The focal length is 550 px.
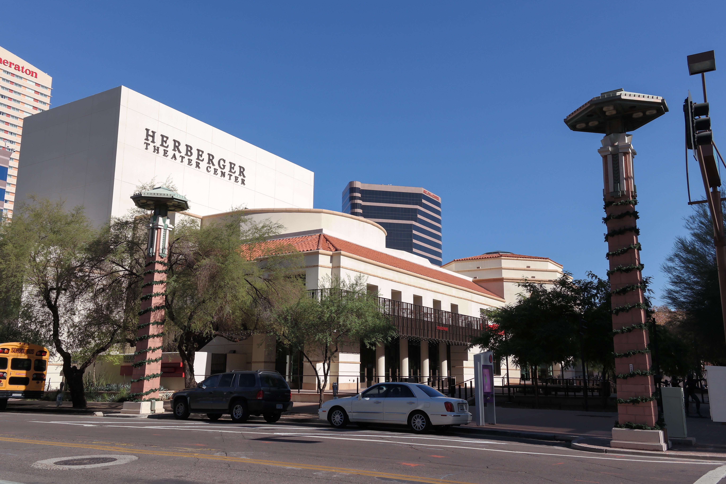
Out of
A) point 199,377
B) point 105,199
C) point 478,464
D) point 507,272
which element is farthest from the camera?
point 507,272

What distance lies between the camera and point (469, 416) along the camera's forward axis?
51.4 ft

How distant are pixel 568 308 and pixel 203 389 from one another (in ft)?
63.8

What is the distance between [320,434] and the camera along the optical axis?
47.3 ft

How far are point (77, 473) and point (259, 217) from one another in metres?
33.8

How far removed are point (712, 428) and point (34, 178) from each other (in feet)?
171

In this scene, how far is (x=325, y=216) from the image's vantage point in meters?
41.2

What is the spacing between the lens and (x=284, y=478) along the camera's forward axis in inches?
314

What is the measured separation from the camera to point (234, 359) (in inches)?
1411

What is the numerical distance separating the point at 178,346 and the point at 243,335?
369cm

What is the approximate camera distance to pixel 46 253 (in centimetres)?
2573

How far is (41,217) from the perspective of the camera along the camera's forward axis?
26.7m

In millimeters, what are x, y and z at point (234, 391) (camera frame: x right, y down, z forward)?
(-4269, 4959, 18297)

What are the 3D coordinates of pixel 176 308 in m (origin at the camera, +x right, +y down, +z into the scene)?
(-8.65, 3.10, 25.67)

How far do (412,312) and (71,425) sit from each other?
24.1 metres

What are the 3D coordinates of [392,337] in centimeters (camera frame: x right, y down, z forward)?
(186, 611, 3516)

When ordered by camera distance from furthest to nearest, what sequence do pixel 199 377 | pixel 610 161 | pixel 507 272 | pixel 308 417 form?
1. pixel 507 272
2. pixel 199 377
3. pixel 308 417
4. pixel 610 161

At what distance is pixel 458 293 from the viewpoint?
4591 cm

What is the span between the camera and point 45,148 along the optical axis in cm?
4866

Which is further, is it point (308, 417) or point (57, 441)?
point (308, 417)

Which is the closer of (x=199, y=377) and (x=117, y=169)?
(x=199, y=377)

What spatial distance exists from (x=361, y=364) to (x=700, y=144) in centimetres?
2781

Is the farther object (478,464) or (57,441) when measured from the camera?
(57,441)
